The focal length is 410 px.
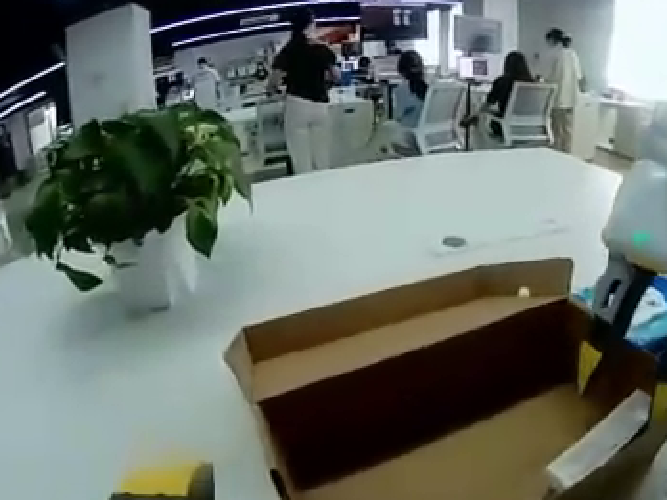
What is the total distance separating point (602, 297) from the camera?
0.815 feet

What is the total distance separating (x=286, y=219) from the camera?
2.748ft

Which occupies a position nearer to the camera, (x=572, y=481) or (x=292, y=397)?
(x=572, y=481)

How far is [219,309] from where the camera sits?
564 mm

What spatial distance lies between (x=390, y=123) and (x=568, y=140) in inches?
70.29

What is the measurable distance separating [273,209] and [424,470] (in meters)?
0.708

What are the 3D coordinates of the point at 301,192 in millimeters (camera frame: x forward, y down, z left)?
(994, -141, 81)

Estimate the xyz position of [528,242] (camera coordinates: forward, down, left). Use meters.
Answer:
(0.621, -0.016, -0.323)

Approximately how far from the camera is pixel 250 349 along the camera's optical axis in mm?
417

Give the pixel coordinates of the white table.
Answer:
[41, 380]

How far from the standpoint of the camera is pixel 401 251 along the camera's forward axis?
0.643 m

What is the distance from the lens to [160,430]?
370 millimetres

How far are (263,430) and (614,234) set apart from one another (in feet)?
0.822

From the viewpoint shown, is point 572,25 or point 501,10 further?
point 501,10

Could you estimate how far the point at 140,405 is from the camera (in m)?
0.406

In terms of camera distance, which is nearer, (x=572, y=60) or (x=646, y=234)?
(x=646, y=234)

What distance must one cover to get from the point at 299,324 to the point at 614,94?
5.197 metres

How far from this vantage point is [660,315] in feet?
1.097

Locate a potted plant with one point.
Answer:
[137,179]
